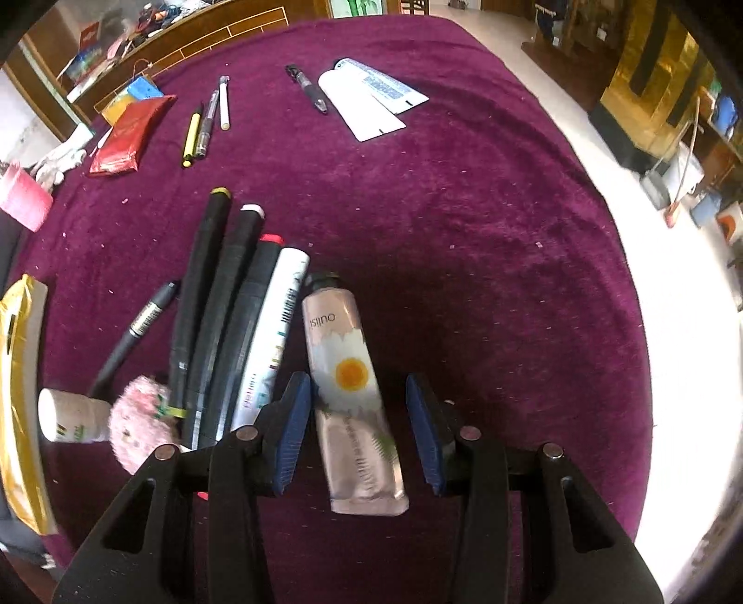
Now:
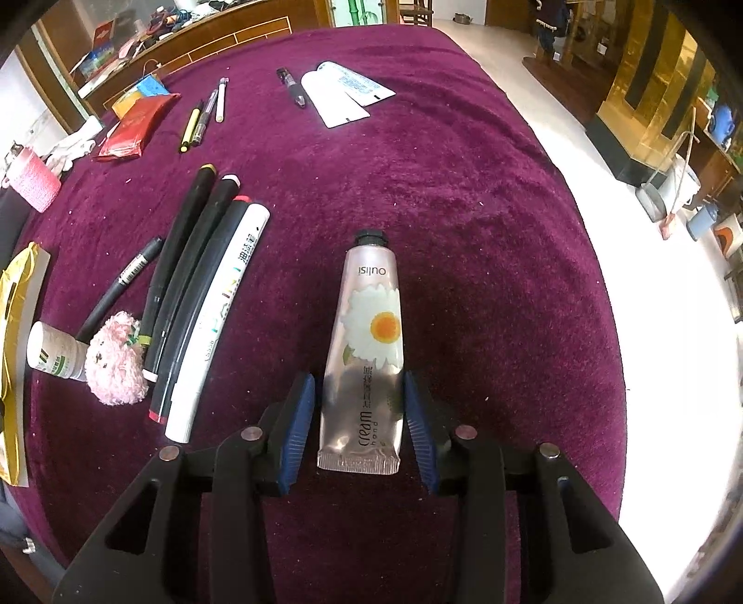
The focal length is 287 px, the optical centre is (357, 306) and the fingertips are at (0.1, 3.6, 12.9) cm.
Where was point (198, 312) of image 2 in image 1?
[238, 385]
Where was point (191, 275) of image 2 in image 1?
[222, 336]
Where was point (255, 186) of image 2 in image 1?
[283, 216]
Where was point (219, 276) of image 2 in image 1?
[258, 341]
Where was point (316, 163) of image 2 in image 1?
[355, 188]
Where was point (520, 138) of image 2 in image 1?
[569, 162]
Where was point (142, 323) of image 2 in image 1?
[170, 391]
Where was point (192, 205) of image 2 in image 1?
[209, 242]
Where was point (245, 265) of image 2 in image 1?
[289, 327]
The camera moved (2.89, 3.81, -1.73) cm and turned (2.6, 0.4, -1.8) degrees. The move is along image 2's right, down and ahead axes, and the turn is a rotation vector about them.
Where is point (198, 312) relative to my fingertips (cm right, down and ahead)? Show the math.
Match in image 1: (238, 385)
Lens distortion: large, but it mostly cancels out here
With the camera's turn undone = (238, 385) rotated by (-2.6, -0.4, 1.8) degrees = (231, 396)
Parallax in y = 396 - 312 = 84 px
Pixels from centre = 396 - 306 = 90 px
Depth = (focal length * move down - pixels from centre * move ahead) / parallax = (287 * 3.81 - 90 * (-1.73)) / 84 = (1093.47 - (-155.7)) / 84 = 1249.17 / 84 = 14.9 cm
Right of the camera ≈ -9.3 cm
Down from the camera ≈ 0.4 cm
Offset = (right, down, depth) - fingertips = (-9.3, 0.4, 14.9) - (0.1, 3.6, 12.9) = (-9.4, -3.2, 2.0) cm
Between the fingers? no
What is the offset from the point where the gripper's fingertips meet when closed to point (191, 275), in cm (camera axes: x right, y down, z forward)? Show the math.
Match in image 1: (222, 336)
Lens distortion: too large to triangulate
Depth ≈ 15.1 cm
Right of the camera ≈ -9.9 cm
Down from the camera ≈ -1.9 cm
Offset = (right, down, depth) - fingertips = (-9.9, -1.9, 15.1) - (0.1, 3.6, 12.9) = (-10.0, -5.5, 2.2) cm
Between the fingers? no
